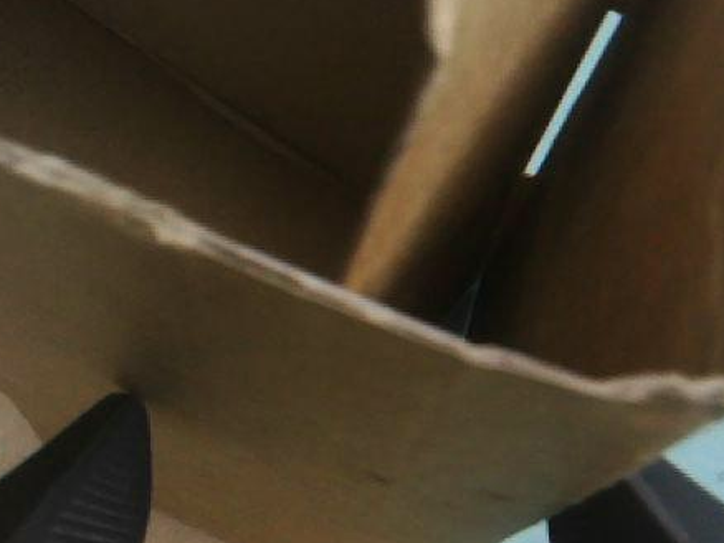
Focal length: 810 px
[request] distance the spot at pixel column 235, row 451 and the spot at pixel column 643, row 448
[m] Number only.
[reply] 0.074
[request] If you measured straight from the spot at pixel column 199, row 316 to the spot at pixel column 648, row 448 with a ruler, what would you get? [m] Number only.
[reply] 0.047
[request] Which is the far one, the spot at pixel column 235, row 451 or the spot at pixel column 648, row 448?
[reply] spot at pixel column 235, row 451
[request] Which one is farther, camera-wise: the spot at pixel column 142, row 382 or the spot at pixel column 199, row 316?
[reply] spot at pixel column 142, row 382
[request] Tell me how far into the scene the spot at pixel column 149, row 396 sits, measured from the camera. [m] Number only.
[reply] 0.125
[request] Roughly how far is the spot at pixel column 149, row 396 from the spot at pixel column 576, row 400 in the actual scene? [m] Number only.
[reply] 0.074
